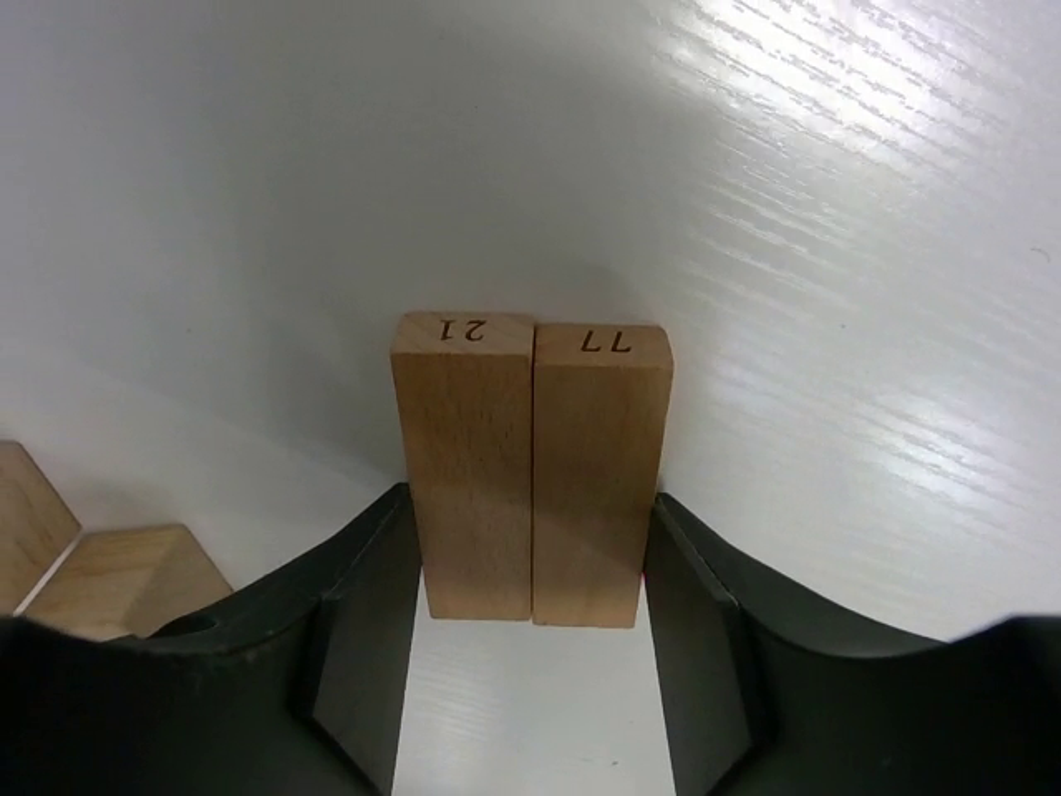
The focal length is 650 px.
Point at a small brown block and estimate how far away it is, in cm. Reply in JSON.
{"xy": [602, 377], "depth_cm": 11.3}
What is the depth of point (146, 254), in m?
0.116
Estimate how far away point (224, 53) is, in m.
0.096
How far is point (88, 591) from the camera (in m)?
0.147
